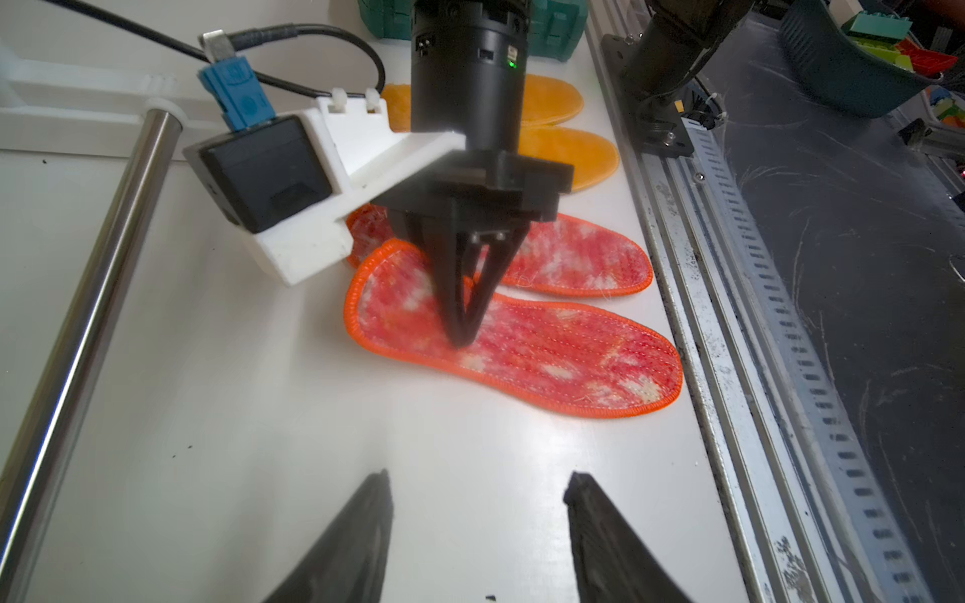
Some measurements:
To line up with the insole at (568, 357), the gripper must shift right.
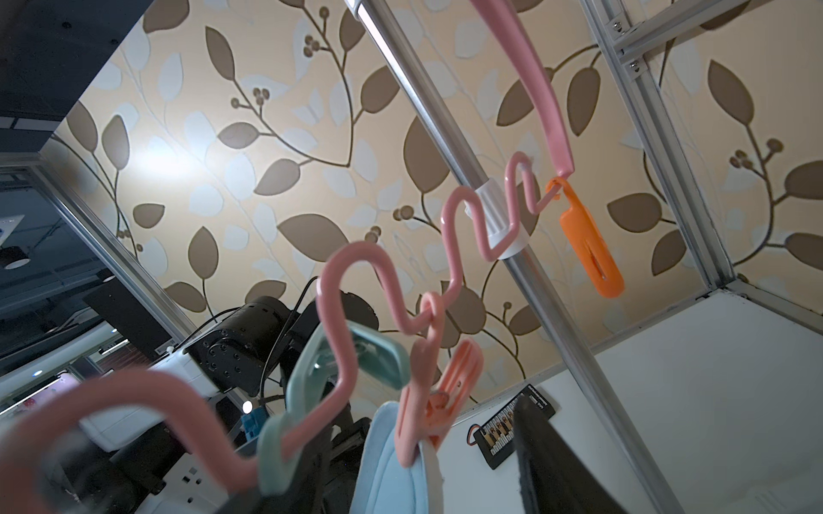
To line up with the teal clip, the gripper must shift left.
